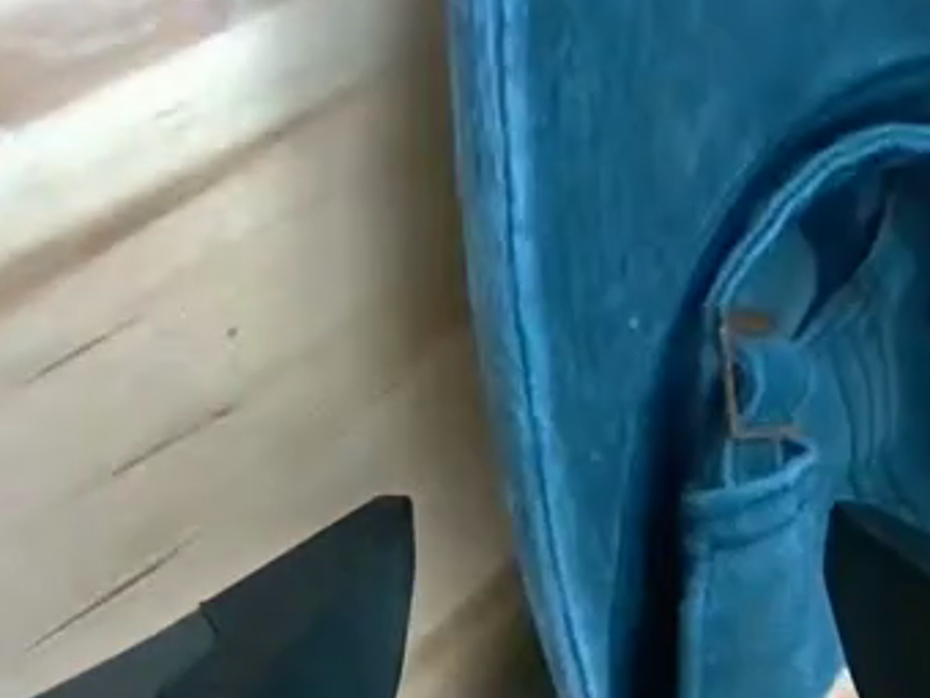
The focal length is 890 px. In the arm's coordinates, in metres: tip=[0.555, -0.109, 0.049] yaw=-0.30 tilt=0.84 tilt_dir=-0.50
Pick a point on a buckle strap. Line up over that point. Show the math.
Buckle strap: at (750, 390)
Spot straight below the gripper: (596, 523)
Error right in the image ≈ 0.028 m
Error up in the image ≈ 0.010 m
Image right, in the arm's axes = (cos(yaw), sin(yaw)) = (cos(-0.30), sin(-0.30)) = (0.955, -0.296)
Image up, in the arm's axes = (-sin(yaw), cos(yaw)) = (0.296, 0.955)
Move = error right · image right + error up · image up = 0.028 · (0.955, -0.296) + 0.010 · (0.296, 0.955) = (0.030, 0.001) m
Goal = tip + move = (0.555, -0.109) + (0.030, 0.001) = (0.585, -0.108) m
Distance to move = √(0.030² + 0.001²) = 0.030 m
Lined up already (within 0.02 m)? 0.030 ≥ 0.02, so no
